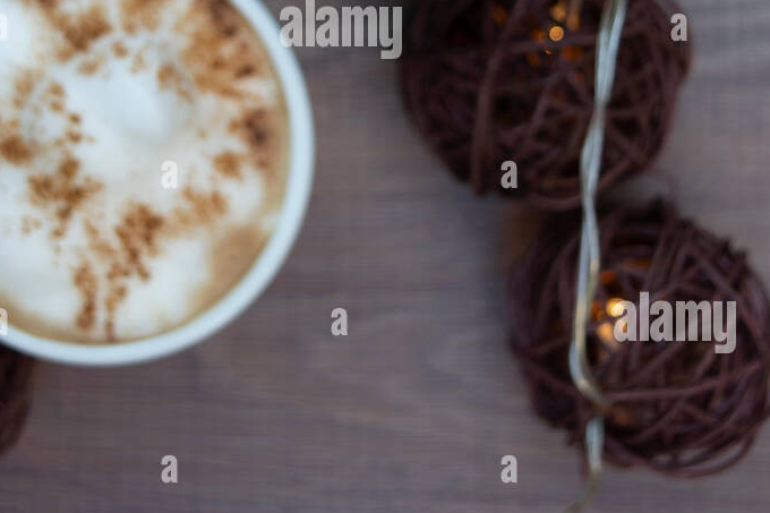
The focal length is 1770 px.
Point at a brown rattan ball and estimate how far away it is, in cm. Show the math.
Pixel: (537, 66)
Opposite edges: (404, 53), (682, 76)
Size in the image = sqrt((682 - 404)^2 + (76 - 53)^2) = 279 px
Physical size: about 6.0 cm
Distance from the camera = focal length * physical size / size in the image = 1770 * 6.0 / 279 = 38.1 cm
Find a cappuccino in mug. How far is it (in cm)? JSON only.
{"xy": [93, 145], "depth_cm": 38.0}
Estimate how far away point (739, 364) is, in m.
0.383
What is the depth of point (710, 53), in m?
0.417
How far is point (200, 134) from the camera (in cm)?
38.0
